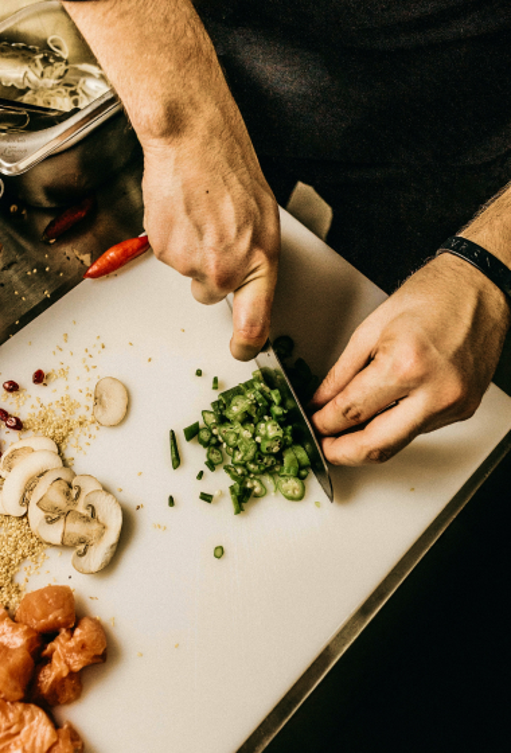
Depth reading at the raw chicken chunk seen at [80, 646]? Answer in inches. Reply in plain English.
The distance between the lens and the raw chicken chunk seen at [80, 646] is 17 in.

